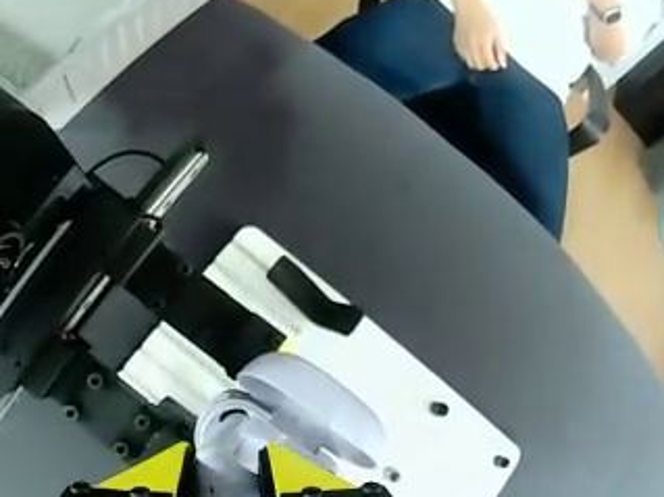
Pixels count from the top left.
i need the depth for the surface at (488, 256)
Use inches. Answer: 14.6 in.
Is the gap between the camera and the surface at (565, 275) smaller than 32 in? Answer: Yes.
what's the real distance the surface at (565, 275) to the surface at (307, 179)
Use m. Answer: 0.264 m.
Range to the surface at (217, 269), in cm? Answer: 30.3 cm.
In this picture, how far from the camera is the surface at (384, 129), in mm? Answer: 380 mm.
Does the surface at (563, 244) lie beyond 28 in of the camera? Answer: Yes.
